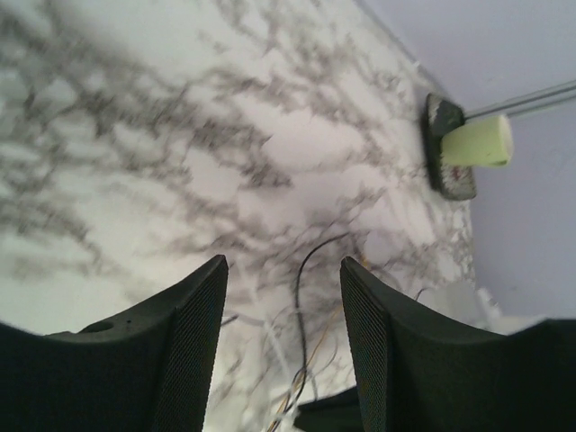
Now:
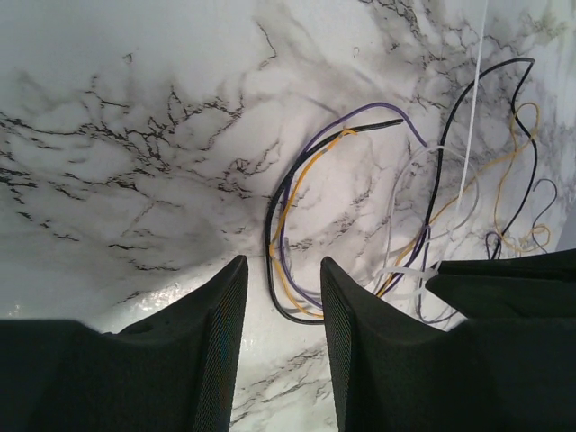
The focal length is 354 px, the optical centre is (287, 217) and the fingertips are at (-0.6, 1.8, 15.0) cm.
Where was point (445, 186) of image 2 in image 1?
[315, 331]
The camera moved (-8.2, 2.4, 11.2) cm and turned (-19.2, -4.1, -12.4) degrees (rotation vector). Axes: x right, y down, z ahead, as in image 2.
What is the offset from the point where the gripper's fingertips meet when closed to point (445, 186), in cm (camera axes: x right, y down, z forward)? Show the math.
In image 1: (315, 331)
Lens distortion: small
With the camera's turn undone = (315, 331) rotated by (19.2, 4.1, 12.4) degrees = (327, 216)
Shift in x = 327 - 445 = -118 px
Pixels from centre = 327 - 287 = 40 px
Depth = (focal length × move right - pixels from centre × move ahead) / shift = (354 × (-8.2) - 40 × 11.2) / (-118) = (-2902.8 - 448) / (-118) = -3350.8 / (-118) = 28.4 cm
Right of the camera = (x - centre x) × depth / focal length = (445 - 287) × 28.4 / 354 = 12.7 cm
Down from the camera = (y - centre y) × depth / focal length = (186 - 217) × 28.4 / 354 = -2.5 cm
Offset = (right, down, depth) - fingertips = (12.7, -2.5, 28.4) - (-0.6, 1.8, 15.0) = (13.3, -4.3, 13.4) cm
Is that point where the fingertips would close? no
